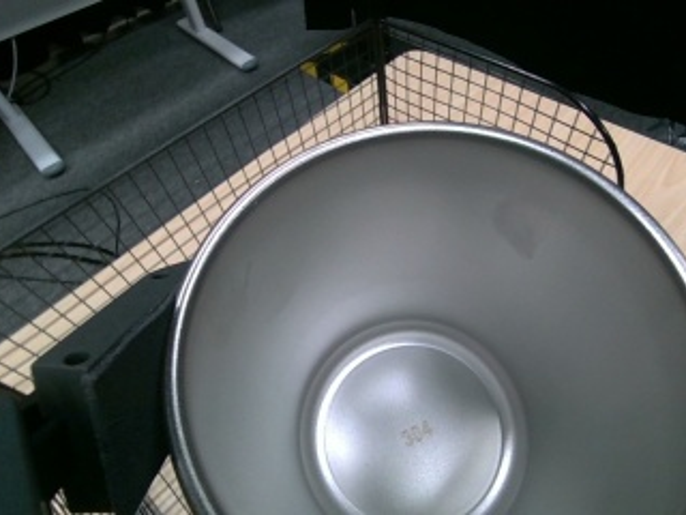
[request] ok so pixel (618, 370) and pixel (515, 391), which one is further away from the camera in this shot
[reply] In this photo, of pixel (618, 370) and pixel (515, 391), the more distant one is pixel (515, 391).
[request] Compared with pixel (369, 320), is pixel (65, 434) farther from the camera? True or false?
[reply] False.
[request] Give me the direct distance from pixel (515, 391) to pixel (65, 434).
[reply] Going straight from pixel (515, 391) to pixel (65, 434) covers 8.6 centimetres.
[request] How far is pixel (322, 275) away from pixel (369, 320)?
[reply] A string stretched from pixel (322, 275) to pixel (369, 320) would measure 2.0 centimetres.
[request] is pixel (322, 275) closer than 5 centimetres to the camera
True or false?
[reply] False.
